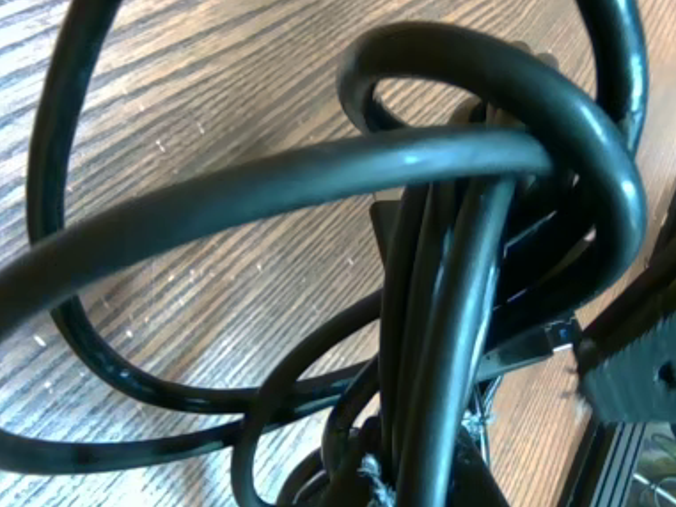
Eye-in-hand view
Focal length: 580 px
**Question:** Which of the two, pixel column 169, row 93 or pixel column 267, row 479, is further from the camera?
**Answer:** That would be pixel column 267, row 479.

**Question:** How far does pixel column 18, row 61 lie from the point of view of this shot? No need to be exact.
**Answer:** The depth is 132 millimetres.

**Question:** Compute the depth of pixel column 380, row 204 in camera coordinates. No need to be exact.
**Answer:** The camera is 160 millimetres from pixel column 380, row 204.

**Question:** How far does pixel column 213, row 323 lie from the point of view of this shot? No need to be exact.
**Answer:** Looks like 168 millimetres.

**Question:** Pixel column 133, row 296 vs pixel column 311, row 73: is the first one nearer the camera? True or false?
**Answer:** True.

